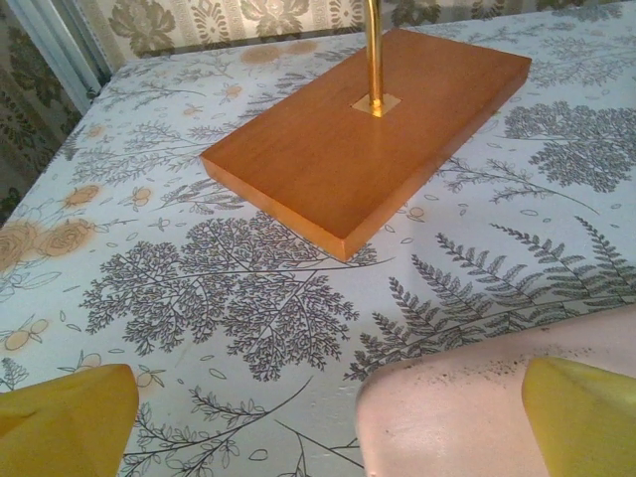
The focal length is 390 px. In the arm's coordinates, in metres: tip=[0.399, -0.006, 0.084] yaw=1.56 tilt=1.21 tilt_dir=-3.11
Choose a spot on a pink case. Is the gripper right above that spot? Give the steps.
Pink case: pixel (468, 417)
Where the gripper would land: (348, 455)
Gap right in the image: about 0.036 m
Gap up in the image: about -0.004 m
Image right, in the arm's axes = (cos(yaw), sin(yaw)) = (cos(1.56), sin(1.56)) = (0.011, 1.000)
Image up, in the arm's axes = (-sin(yaw), cos(yaw)) = (-1.000, 0.011)
Move = gap right * image right + gap up * image up = 0.036 * (0.011, 1.000) + (-0.004) * (-1.000, 0.011) = (0.004, 0.036) m
Goal = tip + move = (0.399, -0.006) + (0.004, 0.036) = (0.403, 0.030) m
Distance to move = sqrt(0.004^2 + 0.036^2) = 0.036 m
Lined up (within 0.02 m)? 0.036 >= 0.02, so no
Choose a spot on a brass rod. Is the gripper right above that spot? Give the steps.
Brass rod: pixel (375, 72)
Where the gripper would land: (348, 455)
Gap right in the image: about 0.031 m
Gap up in the image: about 0.200 m
Image right, in the arm's axes = (cos(yaw), sin(yaw)) = (cos(1.56), sin(1.56)) = (0.011, 1.000)
Image up, in the arm's axes = (-sin(yaw), cos(yaw)) = (-1.000, 0.011)
Move = gap right * image right + gap up * image up = 0.031 * (0.011, 1.000) + 0.200 * (-1.000, 0.011) = (-0.200, 0.033) m
Goal = tip + move = (0.399, -0.006) + (-0.200, 0.033) = (0.199, 0.027) m
Distance to move = sqrt((-0.200)^2 + 0.033^2) = 0.203 m
Lined up (within 0.02 m)? 0.203 >= 0.02, so no
